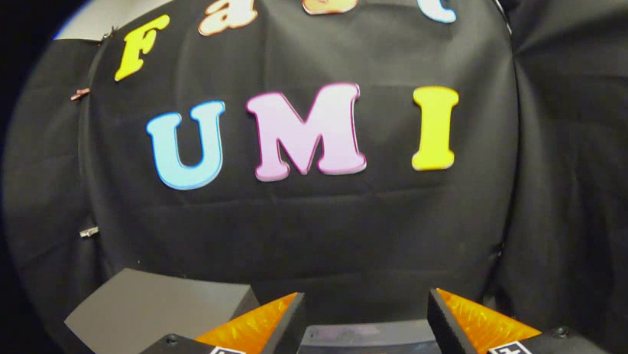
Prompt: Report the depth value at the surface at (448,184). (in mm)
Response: I'd say 758 millimeters.

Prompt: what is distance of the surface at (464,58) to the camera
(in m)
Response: It's 0.655 meters away.

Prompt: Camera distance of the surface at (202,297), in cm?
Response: It's roughly 34.7 centimeters from the lens.

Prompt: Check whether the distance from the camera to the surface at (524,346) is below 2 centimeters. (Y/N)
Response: N

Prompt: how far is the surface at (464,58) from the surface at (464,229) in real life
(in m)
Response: I get 0.718 meters.

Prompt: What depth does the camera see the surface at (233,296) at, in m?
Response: Its depth is about 0.357 meters.

